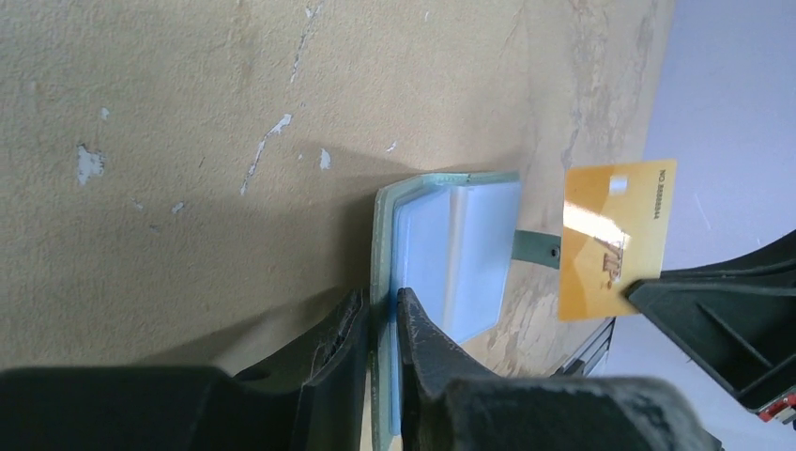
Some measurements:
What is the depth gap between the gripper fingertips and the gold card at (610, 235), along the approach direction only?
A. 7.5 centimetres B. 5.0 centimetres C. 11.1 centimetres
B. 5.0 centimetres
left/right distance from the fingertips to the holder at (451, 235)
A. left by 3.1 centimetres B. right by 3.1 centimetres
B. right by 3.1 centimetres
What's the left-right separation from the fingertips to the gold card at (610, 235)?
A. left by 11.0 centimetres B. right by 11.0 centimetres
B. right by 11.0 centimetres
